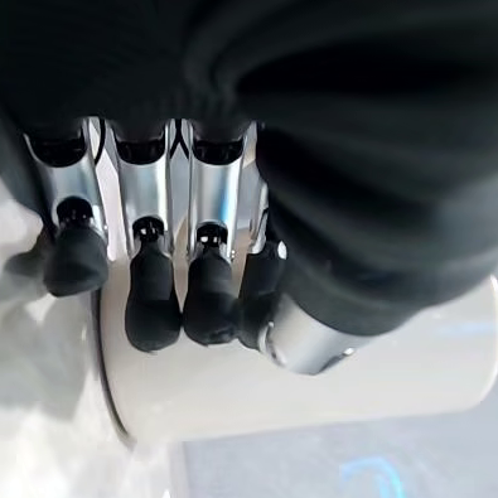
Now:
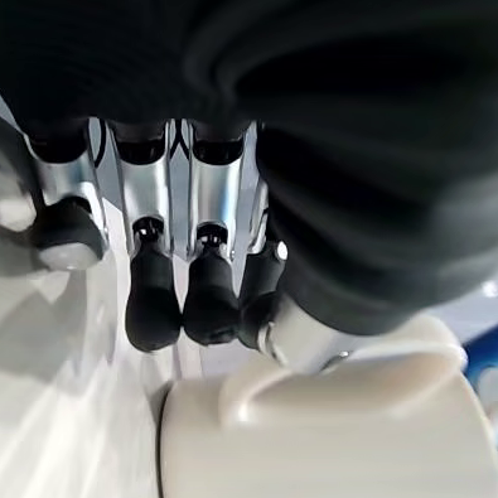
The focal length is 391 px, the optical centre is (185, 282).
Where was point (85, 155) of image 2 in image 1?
on the gripper
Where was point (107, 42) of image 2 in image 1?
on the gripper
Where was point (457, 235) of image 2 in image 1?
on the gripper
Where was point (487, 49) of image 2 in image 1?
on the gripper
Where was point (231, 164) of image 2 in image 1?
on the gripper
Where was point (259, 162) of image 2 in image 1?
on the gripper
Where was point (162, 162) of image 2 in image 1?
on the gripper
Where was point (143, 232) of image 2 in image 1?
on the gripper
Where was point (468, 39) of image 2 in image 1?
on the gripper
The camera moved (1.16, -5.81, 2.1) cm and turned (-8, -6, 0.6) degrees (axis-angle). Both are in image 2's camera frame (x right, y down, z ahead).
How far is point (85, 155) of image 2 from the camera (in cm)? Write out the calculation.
Same point in image 1: it moves with the camera, so can't triangulate
Estimated depth ≈ 11.0 cm
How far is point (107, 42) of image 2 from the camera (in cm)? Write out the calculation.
Same point in image 1: it moves with the camera, so can't triangulate
Estimated depth ≈ 6.5 cm
